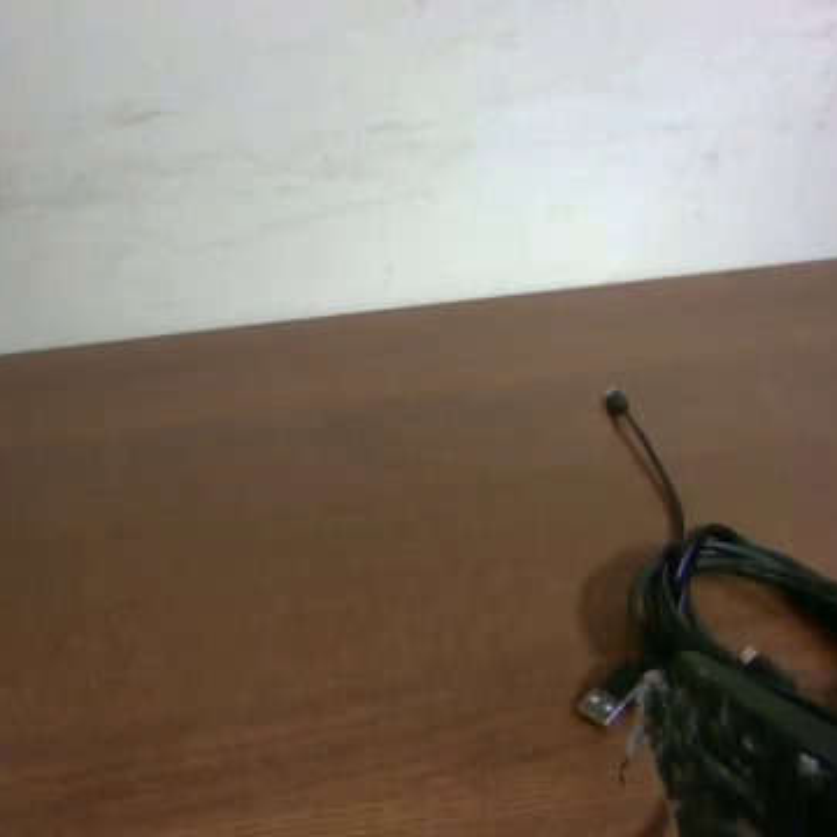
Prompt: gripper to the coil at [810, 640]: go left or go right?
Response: right

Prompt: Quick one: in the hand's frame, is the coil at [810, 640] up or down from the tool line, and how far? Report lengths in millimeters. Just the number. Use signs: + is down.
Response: 142

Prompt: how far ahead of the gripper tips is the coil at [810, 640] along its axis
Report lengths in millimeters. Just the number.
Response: 163

